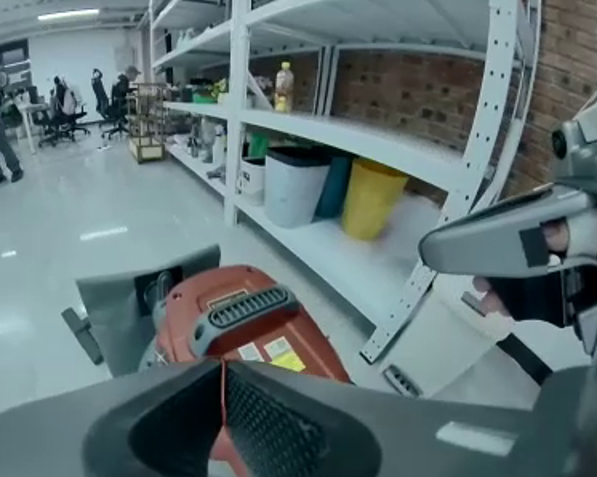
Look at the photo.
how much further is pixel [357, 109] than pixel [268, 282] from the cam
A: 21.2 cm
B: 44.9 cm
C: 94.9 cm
C: 94.9 cm
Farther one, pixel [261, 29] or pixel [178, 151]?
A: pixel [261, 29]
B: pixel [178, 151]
B: pixel [178, 151]
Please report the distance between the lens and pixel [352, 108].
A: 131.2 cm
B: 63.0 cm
A: 131.2 cm
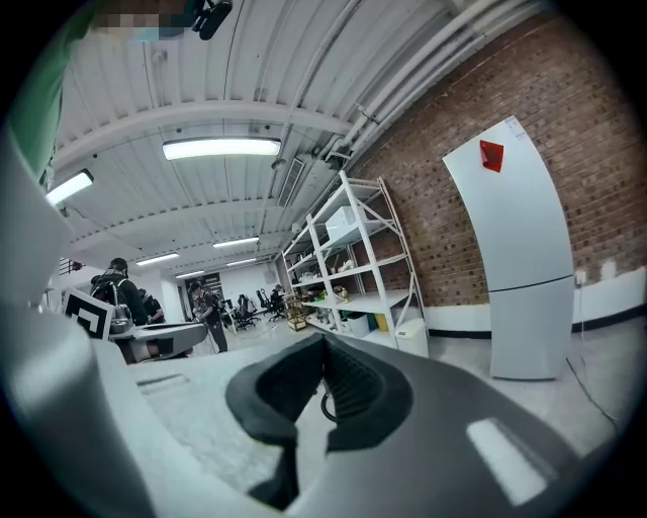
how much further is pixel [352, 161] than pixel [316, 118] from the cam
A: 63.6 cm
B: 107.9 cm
A: 63.6 cm
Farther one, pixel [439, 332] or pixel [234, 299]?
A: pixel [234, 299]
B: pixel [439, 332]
A: pixel [234, 299]
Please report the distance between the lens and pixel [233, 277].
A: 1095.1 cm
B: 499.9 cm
B: 499.9 cm
